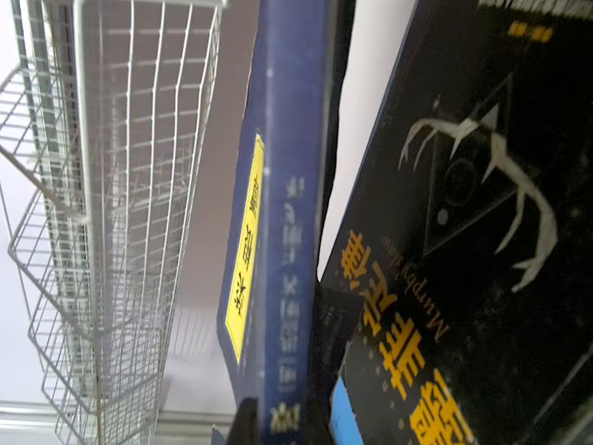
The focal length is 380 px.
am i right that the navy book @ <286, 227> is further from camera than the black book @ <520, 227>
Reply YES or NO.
NO
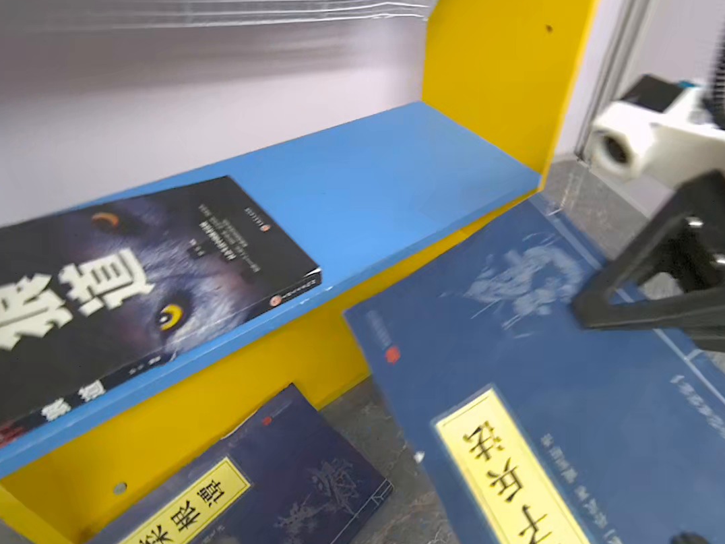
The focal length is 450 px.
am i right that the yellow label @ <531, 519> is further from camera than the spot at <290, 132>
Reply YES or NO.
NO
